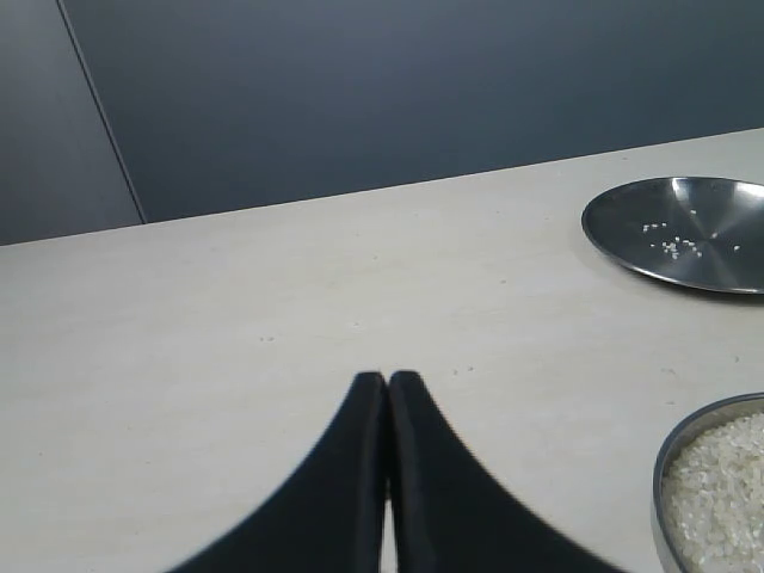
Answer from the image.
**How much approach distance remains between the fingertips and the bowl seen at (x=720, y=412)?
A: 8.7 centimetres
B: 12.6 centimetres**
B: 12.6 centimetres

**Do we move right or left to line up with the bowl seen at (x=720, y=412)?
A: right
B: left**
A: right

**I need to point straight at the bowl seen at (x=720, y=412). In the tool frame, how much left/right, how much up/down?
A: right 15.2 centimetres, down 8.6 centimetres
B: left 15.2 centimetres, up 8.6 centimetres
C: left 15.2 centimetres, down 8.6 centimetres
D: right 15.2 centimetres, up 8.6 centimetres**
A: right 15.2 centimetres, down 8.6 centimetres

